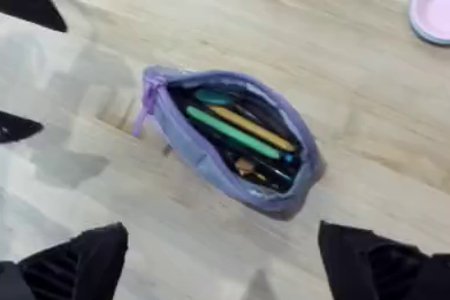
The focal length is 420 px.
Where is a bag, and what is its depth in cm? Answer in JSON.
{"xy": [268, 182], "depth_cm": 43.7}
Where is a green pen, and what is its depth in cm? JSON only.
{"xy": [199, 115], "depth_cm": 45.2}
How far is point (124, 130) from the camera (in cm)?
52.4
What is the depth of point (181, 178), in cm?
49.1
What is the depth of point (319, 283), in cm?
43.0
